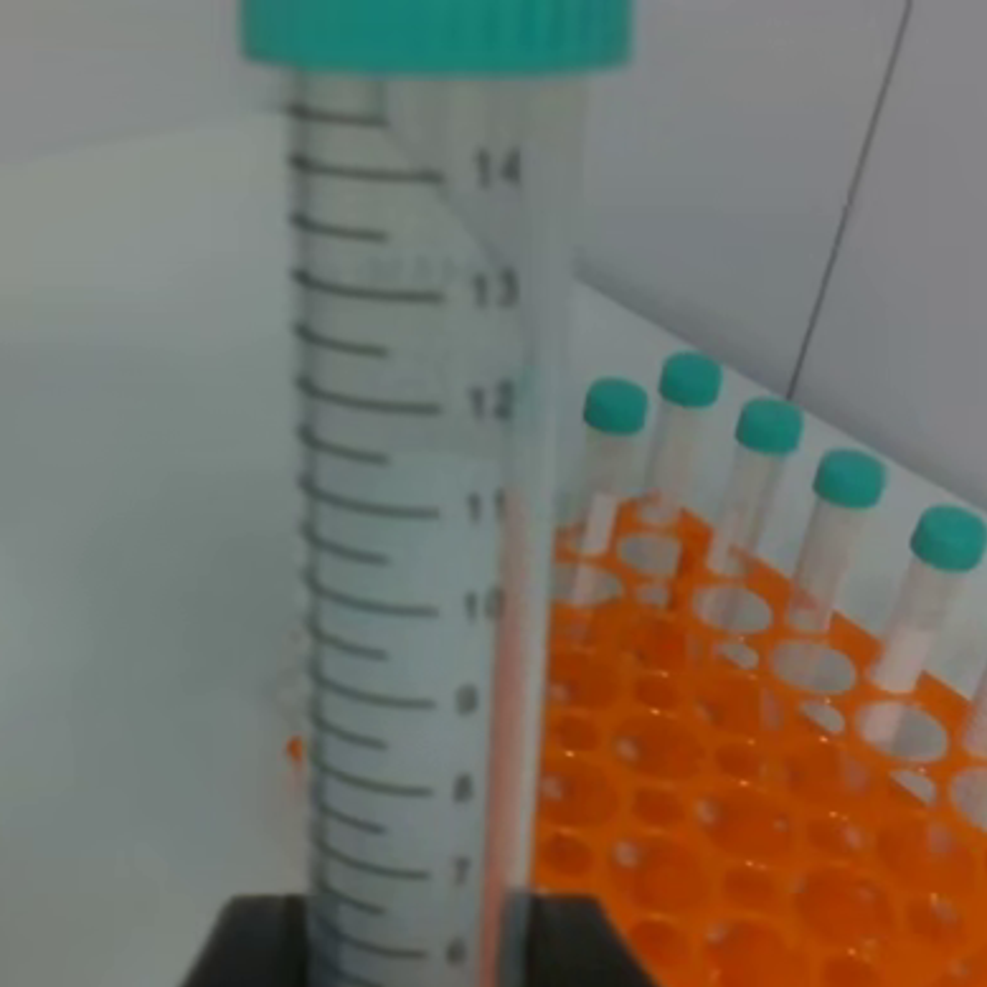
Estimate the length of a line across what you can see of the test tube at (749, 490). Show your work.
Physical size ≈ 6.4 cm
Edge pixels: (721, 575), (779, 402)
Size in the image = √((779 − 721)² + (575 − 402)²) = 182 px
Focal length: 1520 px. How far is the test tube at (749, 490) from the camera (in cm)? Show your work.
Depth = focal length × physical size ÷ size in the image = 1520 × 6.4 ÷ 182 = 53.5 cm
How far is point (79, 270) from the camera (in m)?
0.79
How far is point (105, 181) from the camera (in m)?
0.88
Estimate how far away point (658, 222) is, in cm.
79.2
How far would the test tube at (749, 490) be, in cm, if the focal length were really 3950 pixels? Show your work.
Depth = focal length × physical size ÷ size in the image = 3950 × 6.4 ÷ 182 = 138.9 cm
